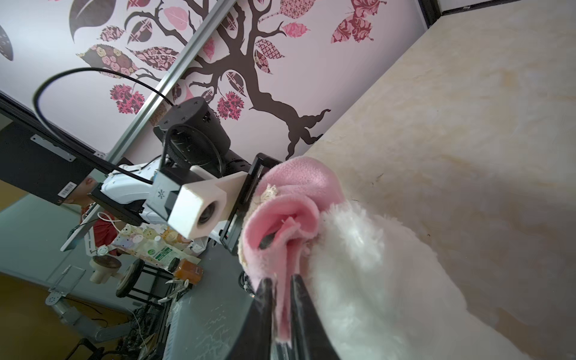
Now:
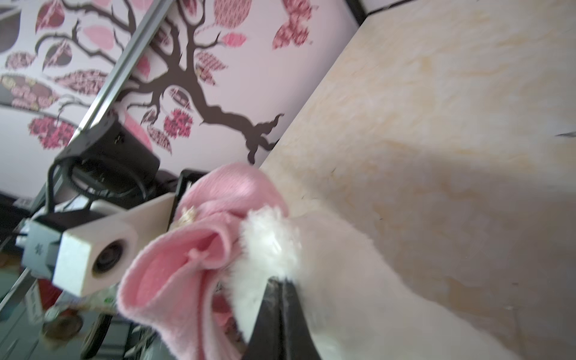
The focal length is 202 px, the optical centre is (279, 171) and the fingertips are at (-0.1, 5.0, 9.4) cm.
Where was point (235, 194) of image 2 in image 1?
[310, 184]
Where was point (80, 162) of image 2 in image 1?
[176, 133]
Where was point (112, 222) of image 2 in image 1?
[211, 185]
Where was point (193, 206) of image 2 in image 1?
[274, 186]
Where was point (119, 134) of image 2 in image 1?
[206, 114]
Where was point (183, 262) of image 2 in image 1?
[280, 227]
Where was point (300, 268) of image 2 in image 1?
[382, 265]
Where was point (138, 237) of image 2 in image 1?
[226, 202]
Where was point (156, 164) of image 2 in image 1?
[228, 144]
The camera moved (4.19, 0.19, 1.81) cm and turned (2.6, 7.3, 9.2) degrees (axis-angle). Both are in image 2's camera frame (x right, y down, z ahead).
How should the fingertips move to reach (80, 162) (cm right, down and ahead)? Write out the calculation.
Same point in image 1: (176, 133)
Lens distortion: small
Corrected for the turn = (176, 133) rotated by (-2.6, -7.3, -9.2) degrees = (137, 160)
Parallax in x = 137 - 80 = 57 px
Pixels from centre = 137 - 279 = -142 px
Depth = (focal length * move right - pixels from centre * move ahead) / parallax = (202 * 4.19 - (-142) * 1.81) / 57 = (846.38 - (-257.02)) / 57 = 1103.4 / 57 = 19.4 cm
Right of the camera: about -19.2 cm
Down from the camera: about -0.7 cm
Offset = (right, down, depth) - fingertips = (-19.2, -0.7, 19.4) - (-0.1, 5.0, 9.4) = (-19.1, -5.7, 10.0) cm
Is that point where the fingertips would close? no
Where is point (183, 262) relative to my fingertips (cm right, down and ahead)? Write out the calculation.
Same point in image 1: (280, 227)
Lens distortion: small
Corrected for the turn = (280, 227) rotated by (-2.6, -7.3, -9.2) degrees = (264, 238)
Parallax in x = 264 - 183 = 81 px
Pixels from centre = 264 - 279 = -15 px
Depth = (focal length * move right - pixels from centre * move ahead) / parallax = (202 * 4.19 - (-15) * 1.81) / 81 = (846.38 - (-27.15)) / 81 = 873.53 / 81 = 10.8 cm
Right of the camera: about -5.1 cm
Down from the camera: about 4.6 cm
Offset = (right, down, depth) - fingertips = (-5.1, 4.6, 10.8) - (-0.1, 5.0, 9.4) = (-5.0, -0.4, 1.4) cm
Is that point where the fingertips would close? no
